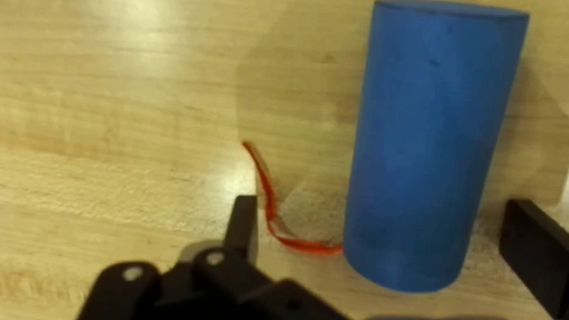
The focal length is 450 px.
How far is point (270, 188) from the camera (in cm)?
17.0
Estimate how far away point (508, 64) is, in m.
0.11
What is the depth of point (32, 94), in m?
0.17
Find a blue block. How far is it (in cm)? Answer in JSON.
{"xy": [443, 44], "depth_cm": 10.8}
